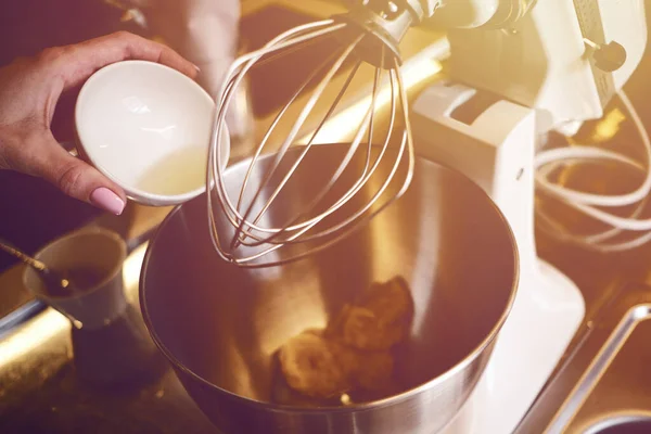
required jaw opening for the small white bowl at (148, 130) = 9.3 centimeters
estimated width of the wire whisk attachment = 11.7 centimeters
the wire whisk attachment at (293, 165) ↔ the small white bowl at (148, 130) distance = 9.0 centimeters
